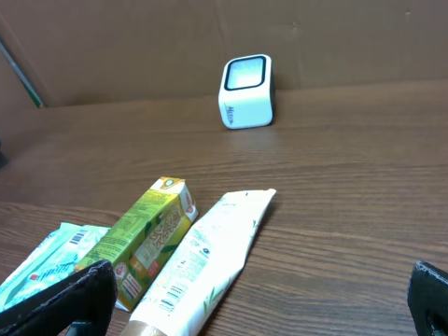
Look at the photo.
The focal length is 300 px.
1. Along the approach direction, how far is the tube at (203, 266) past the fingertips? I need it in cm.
To be level with the tube at (203, 266), the gripper must still advance 14 cm.
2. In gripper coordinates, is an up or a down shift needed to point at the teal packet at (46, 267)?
In the gripper's own frame, the vertical direction toward the teal packet at (46, 267) is down.
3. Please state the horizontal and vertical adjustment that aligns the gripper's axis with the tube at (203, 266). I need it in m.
To line the gripper up with the tube at (203, 266) in its own frame, it should move 0.05 m left and 0.12 m down.
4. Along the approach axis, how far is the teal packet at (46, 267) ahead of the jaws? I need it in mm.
Projected onto the approach axis, the distance from the fingertips to the teal packet at (46, 267) comes to 171 mm.
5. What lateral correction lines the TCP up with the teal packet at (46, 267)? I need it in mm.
Taken left-right from the claw, the teal packet at (46, 267) is located 229 mm left.
